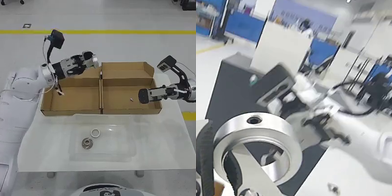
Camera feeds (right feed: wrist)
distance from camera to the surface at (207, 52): 523.8 cm
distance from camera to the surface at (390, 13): 771.8 cm
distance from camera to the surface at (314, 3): 781.7 cm
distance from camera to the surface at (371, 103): 598.1 cm
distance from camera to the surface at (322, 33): 719.6 cm
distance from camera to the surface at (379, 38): 753.0 cm
